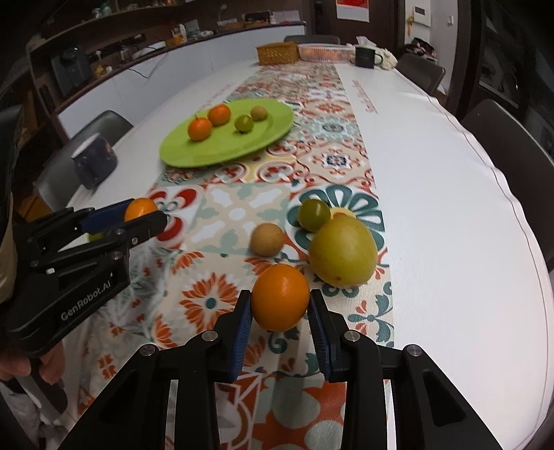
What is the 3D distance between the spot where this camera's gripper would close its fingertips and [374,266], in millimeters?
64

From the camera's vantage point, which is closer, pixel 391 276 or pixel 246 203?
pixel 391 276

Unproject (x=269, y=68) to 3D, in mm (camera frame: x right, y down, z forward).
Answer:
(-42, -665, 640)

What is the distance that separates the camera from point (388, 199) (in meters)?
0.201

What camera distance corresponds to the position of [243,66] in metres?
0.746

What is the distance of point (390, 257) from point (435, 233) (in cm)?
6.4

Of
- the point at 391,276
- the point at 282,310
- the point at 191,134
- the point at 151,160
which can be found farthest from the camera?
the point at 151,160

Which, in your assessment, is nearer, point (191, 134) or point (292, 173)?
point (292, 173)

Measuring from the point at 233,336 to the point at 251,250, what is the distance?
0.356 ft

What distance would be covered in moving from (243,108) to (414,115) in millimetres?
353

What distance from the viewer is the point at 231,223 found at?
0.202 m

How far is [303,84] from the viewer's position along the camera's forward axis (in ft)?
1.473

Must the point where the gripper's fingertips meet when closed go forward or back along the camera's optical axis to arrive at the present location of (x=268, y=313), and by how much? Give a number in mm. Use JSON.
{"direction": "back", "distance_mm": 22}

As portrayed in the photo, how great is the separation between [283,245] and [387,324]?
10.2 centimetres

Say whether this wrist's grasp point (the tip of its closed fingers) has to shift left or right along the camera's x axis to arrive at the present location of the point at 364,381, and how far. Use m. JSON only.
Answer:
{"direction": "right", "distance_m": 0.025}

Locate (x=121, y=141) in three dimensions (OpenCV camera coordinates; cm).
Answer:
(-42.4, -26.0, 41.0)

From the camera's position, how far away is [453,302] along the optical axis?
5.24 inches

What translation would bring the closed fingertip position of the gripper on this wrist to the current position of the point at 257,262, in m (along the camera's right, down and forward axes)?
(-0.020, -0.016, 0.047)

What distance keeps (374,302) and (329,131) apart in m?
0.251

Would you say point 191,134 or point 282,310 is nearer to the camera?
point 282,310

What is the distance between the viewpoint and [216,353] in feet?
0.232

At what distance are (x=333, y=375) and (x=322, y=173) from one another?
0.209 meters

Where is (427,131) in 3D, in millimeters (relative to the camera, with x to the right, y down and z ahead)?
(272, -197, 287)

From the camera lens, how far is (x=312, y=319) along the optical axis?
99mm

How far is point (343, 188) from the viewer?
0.214 metres

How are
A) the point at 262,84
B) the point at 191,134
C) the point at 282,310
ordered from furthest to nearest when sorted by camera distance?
1. the point at 262,84
2. the point at 191,134
3. the point at 282,310

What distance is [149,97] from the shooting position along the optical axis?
3.013ft
